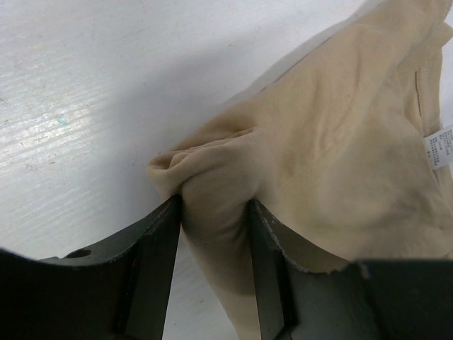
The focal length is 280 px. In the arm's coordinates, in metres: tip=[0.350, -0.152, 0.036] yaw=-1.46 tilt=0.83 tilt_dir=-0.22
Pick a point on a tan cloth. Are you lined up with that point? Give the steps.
Tan cloth: pixel (326, 145)
Going straight down, the gripper lands at: (214, 204)
Error right in the picture ≈ 0.082 m
Error up in the picture ≈ 0.032 m
Picture right, in the arm's axes = (cos(yaw), sin(yaw)) = (cos(-1.46), sin(-1.46)) = (0.111, -0.994)
Picture up, in the arm's axes = (-sin(yaw), cos(yaw)) = (0.994, 0.111)
Move = error right * picture right + error up * picture up = 0.082 * (0.111, -0.994) + 0.032 * (0.994, 0.111) = (0.041, -0.078) m
Goal = tip + move = (0.350, -0.152) + (0.041, -0.078) = (0.391, -0.230) m
Length of the move = sqrt(0.041^2 + (-0.078)^2) = 0.088 m
Lined up (within 0.02 m)? 0.088 >= 0.02, so no
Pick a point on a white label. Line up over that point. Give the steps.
White label: pixel (437, 143)
Going straight down, the gripper lands at: (214, 204)
Error right in the picture ≈ 0.197 m
Error up in the picture ≈ 0.034 m
Picture right, in the arm's axes = (cos(yaw), sin(yaw)) = (cos(-1.46), sin(-1.46)) = (0.111, -0.994)
Picture up, in the arm's axes = (-sin(yaw), cos(yaw)) = (0.994, 0.111)
Move = error right * picture right + error up * picture up = 0.197 * (0.111, -0.994) + 0.034 * (0.994, 0.111) = (0.056, -0.192) m
Goal = tip + move = (0.350, -0.152) + (0.056, -0.192) = (0.406, -0.344) m
Length of the move = sqrt(0.056^2 + (-0.192)^2) = 0.200 m
Lined up already (within 0.02 m)? 0.200 >= 0.02, so no
